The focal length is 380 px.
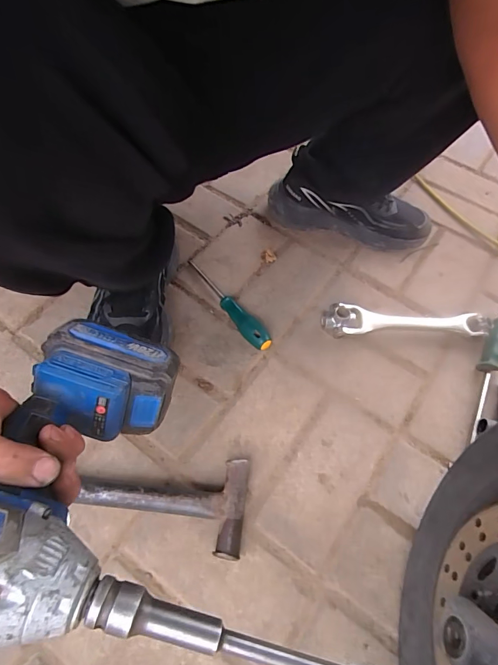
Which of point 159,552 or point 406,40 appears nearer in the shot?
point 406,40

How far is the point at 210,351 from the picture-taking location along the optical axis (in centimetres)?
52.5

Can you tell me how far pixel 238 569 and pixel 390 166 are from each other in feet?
1.657

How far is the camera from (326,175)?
530mm

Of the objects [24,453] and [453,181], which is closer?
[24,453]

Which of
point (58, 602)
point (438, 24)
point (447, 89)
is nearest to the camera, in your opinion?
point (58, 602)

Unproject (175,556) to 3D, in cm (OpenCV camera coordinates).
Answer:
(-7.8, 23.8, 39.9)

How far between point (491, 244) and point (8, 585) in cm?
77.6

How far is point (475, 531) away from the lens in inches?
11.17

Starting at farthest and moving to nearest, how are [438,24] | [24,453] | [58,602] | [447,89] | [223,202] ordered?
[223,202] → [447,89] → [438,24] → [24,453] → [58,602]

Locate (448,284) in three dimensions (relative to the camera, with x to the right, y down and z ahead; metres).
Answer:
(0.324, -0.078, 0.612)

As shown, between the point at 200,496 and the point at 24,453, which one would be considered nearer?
the point at 24,453

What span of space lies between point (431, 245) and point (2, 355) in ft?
2.219

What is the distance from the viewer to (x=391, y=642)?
366mm

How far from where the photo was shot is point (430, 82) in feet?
1.190

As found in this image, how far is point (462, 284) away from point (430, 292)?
6.6 centimetres

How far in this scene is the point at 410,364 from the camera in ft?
1.749

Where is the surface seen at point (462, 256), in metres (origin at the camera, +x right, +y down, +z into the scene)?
(0.365, -0.129, 0.645)

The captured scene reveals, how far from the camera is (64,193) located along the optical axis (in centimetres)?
20.0

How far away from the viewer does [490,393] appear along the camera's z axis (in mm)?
506

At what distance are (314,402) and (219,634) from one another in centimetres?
32.2

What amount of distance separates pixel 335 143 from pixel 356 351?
0.274 m

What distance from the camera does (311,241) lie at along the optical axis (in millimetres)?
651
